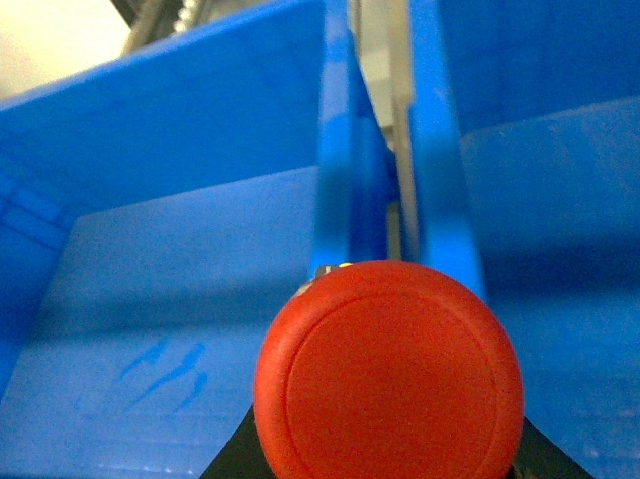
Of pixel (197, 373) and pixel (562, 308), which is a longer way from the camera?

Pixel (197, 373)

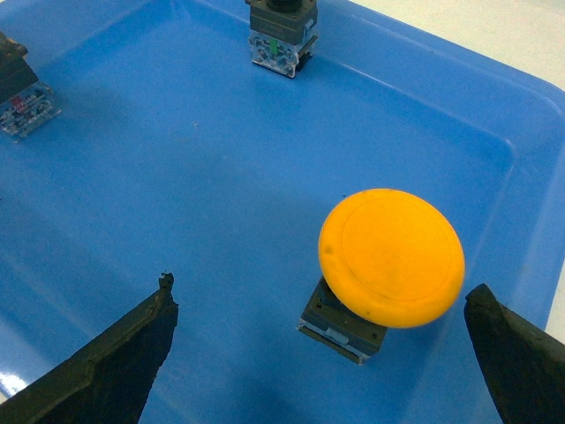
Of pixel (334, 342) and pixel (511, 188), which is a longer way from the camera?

Pixel (511, 188)

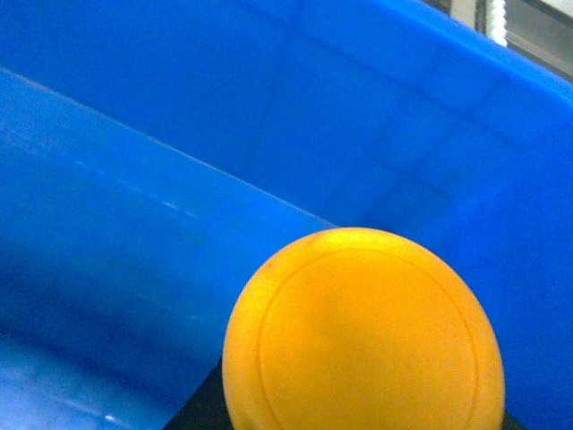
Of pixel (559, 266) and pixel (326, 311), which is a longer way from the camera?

Pixel (559, 266)

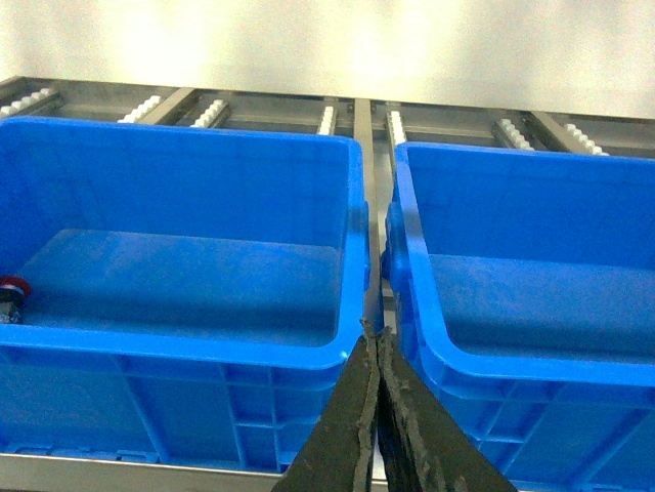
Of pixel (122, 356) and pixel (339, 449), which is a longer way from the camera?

Pixel (122, 356)

